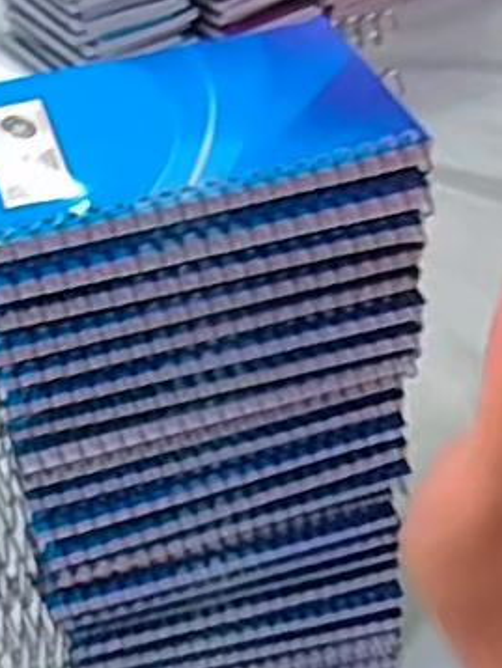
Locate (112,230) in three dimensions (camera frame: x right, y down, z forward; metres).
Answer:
(-0.036, -0.027, 0.282)

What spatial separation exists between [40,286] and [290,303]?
0.252 ft

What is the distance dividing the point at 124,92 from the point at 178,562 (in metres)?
0.16

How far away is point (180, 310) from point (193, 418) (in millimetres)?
44

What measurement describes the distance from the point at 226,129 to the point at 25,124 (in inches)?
2.33

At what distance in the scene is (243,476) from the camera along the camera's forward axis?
368mm

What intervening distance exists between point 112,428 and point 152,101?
0.10 meters

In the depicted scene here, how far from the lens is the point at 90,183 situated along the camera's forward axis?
295 millimetres

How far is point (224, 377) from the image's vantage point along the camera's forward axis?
1.107 feet

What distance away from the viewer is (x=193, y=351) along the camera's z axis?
1.078 feet

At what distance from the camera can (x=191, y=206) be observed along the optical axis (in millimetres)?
286

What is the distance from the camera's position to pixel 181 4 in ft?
2.62

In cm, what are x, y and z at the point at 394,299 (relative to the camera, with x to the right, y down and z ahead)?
(4.3, -1.1, 34.0)

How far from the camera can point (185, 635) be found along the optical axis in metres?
0.42

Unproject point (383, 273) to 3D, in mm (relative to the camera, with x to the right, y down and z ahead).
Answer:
(38, -18, 324)

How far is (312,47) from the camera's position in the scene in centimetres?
33.8

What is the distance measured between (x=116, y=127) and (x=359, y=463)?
145mm

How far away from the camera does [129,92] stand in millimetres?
328
